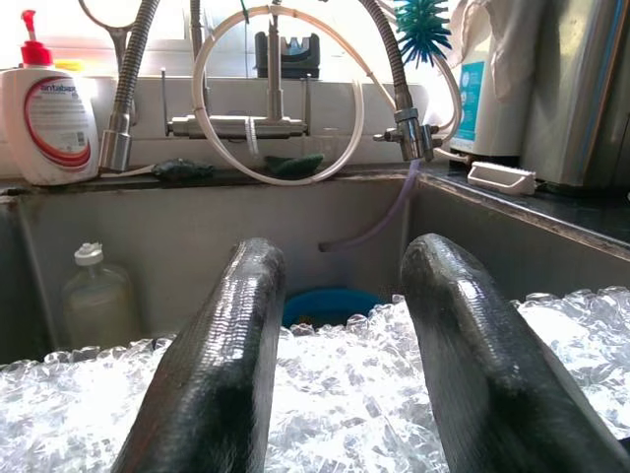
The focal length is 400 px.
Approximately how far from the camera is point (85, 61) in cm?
50.8

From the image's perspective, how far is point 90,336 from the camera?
0.466 m

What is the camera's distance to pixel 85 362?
13.1 cm

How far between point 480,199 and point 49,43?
0.568 m

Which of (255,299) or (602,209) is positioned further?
(602,209)

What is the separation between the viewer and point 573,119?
1.375ft

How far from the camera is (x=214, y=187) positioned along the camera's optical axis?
0.508m

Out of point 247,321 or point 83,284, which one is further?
point 83,284

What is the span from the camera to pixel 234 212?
1.736ft

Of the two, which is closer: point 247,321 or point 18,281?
point 247,321

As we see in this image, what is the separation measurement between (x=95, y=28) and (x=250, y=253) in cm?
56.4

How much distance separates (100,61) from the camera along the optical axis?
0.508 m

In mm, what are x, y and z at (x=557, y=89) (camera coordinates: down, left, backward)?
(-160, -263, -433)

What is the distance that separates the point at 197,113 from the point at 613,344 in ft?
1.524

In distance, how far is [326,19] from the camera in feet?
1.584

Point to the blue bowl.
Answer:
(331, 304)

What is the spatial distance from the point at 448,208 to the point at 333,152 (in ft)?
0.596

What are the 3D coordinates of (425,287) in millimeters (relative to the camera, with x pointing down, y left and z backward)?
(11, -24, -87)
